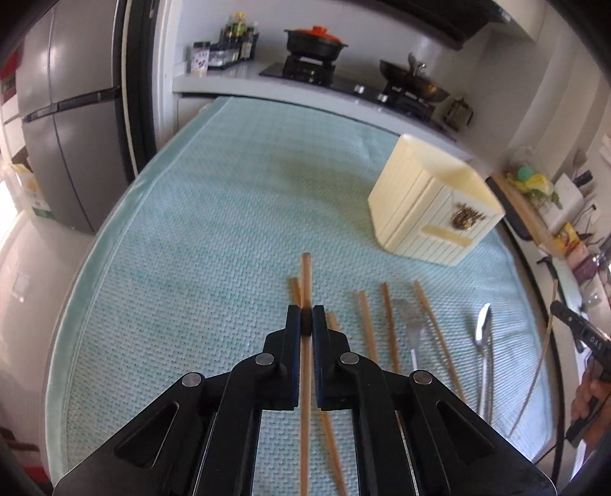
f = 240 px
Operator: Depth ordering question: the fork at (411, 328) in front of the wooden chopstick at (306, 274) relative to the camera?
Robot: Nope
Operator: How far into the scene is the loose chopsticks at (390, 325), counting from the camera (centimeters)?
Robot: 23.6 centimeters
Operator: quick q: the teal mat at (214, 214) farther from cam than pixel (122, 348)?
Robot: Yep
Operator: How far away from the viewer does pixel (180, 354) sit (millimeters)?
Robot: 171 millimeters
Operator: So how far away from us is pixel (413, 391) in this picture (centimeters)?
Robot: 6.2 centimeters
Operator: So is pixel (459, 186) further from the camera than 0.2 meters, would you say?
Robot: Yep
